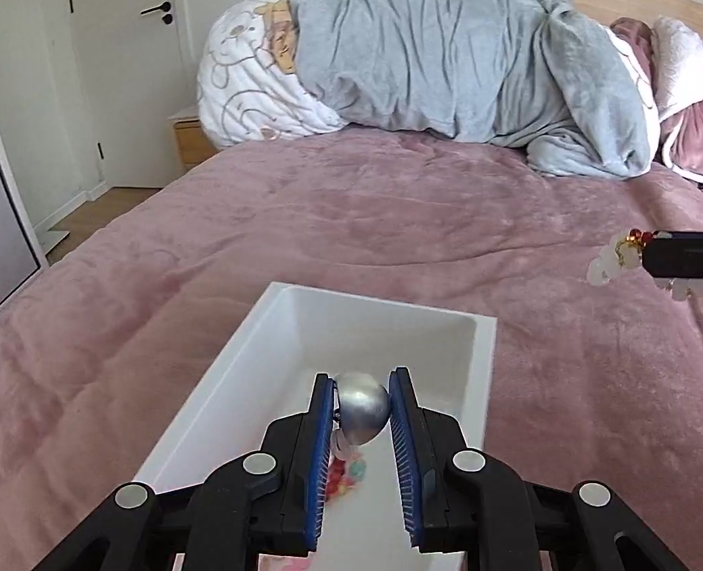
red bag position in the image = No red bag in view.
point (549, 353) distance from lens = 383 millimeters.
pixel of the white tray = (474, 354)
point (360, 248) compared to point (582, 436), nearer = Point (582, 436).
